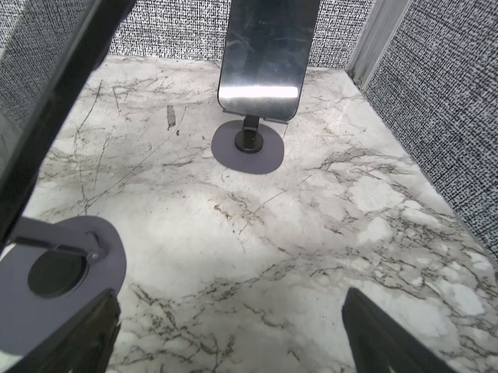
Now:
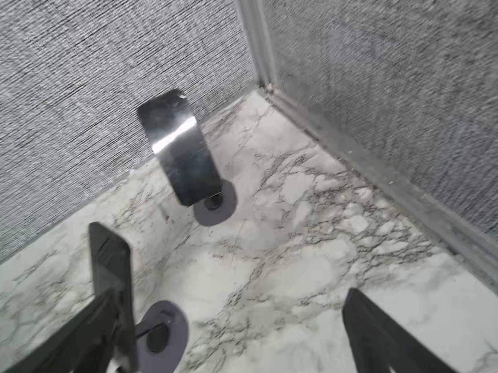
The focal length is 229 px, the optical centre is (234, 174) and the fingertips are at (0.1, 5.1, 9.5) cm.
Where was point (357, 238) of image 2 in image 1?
[462, 322]
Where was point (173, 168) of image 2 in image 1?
[243, 37]
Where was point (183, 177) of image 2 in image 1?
[246, 61]
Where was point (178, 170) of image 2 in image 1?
[249, 47]
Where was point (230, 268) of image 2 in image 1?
[235, 240]
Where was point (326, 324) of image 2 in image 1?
out of view
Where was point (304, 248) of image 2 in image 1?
[368, 283]
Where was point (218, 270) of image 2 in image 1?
[215, 231]
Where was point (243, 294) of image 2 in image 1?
[240, 293]
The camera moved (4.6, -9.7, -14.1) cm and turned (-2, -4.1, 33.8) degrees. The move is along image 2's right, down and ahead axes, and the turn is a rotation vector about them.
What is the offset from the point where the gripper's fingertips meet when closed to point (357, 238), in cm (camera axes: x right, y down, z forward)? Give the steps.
In image 1: (462, 322)
Lens distortion: small
Corrected for the turn = (462, 322) rotated by (2, 4.1, -33.8) degrees = (541, 157)
Parallax in x = 541 - 357 = 184 px
Pixels from centre = 541 - 234 = 307 px
Depth = (focal length × move right - pixels from centre × move ahead) / parallax = (229 × 4.6 - 307 × (-14.1)) / 184 = (1053.4 - (-4328.7)) / 184 = 5382.1 / 184 = 29.3 cm
Right of the camera ≈ 15.9 cm
Down from the camera ≈ 7.7 cm
Offset = (right, down, depth) - fingertips = (15.9, 7.7, 29.3) - (0.1, 5.1, 9.5) = (15.8, 2.6, 19.8) cm
Between the fingers? no
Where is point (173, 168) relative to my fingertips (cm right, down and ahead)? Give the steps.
In image 1: (243, 37)
Lens distortion: small
Corrected for the turn = (243, 37) rotated by (2, 4.1, -33.8) degrees = (178, 41)
Parallax in y = 41 - 168 = -127 px
Pixels from centre = 41 - 174 = -133 px
Depth = (focal length × move down - pixels from centre × move ahead) / parallax = (229 × (-9.7) - (-133) × (-14.1)) / (-127) = (-2221.3 - 1875.3) / (-127) = -4096.6 / (-127) = 32.3 cm
Right of the camera = (x - centre x) × depth / focal length = (173 - 234) × 32.3 / 229 = -8.6 cm
Down from the camera = (y - centre y) × depth / focal length = (168 - 174) × 32.3 / 229 = -0.8 cm
Offset = (right, down, depth) - fingertips = (-8.6, -0.8, 32.3) - (0.1, 5.1, 9.5) = (-8.7, -5.9, 22.8) cm
Between the fingers? no
